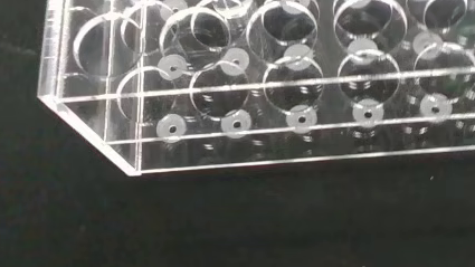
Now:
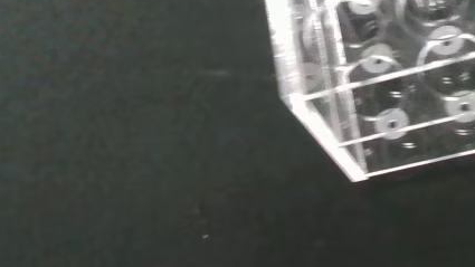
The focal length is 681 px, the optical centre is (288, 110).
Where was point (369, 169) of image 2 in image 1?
[143, 166]
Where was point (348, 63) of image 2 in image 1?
[147, 66]
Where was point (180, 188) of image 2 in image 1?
out of view
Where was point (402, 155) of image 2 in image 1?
[176, 159]
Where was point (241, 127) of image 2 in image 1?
[36, 108]
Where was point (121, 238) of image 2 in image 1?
out of view
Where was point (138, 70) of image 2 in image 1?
out of view
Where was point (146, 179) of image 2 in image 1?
out of view
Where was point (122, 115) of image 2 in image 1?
out of view
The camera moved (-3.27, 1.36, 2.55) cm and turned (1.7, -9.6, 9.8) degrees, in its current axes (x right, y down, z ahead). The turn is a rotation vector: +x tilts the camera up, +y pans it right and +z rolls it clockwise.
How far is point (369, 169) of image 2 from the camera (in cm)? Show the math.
In image 1: (143, 166)
Lens distortion: small
Without the rotation = (143, 166) rotated by (-1.7, 9.6, -9.8) degrees = (271, 199)
Disparity in x = 271 − 369 = -98 px
Pixels from centre = 271 − 288 = -17 px
Depth = (focal length × move right − pixels from centre × move ahead) ÷ disparity = (681 × (-3.27) − (-17) × 2.55) ÷ (-98) = (-2226.87 − (-43.35)) ÷ (-98) = -2183.52 ÷ (-98) = 22.3 cm
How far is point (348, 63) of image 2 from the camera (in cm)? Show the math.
In image 1: (147, 66)
Lens distortion: small
Without the rotation = (147, 66) rotated by (-1.7, 9.6, -9.8) degrees = (259, 101)
Disparity in x = 259 − 348 = -89 px
Pixels from centre = 259 − 288 = -29 px
Depth = (focal length × move right − pixels from centre × move ahead) ÷ disparity = (681 × (-3.27) − (-29) × 2.55) ÷ (-89) = (-2226.87 − (-73.95)) ÷ (-89) = -2152.92 ÷ (-89) = 24.2 cm
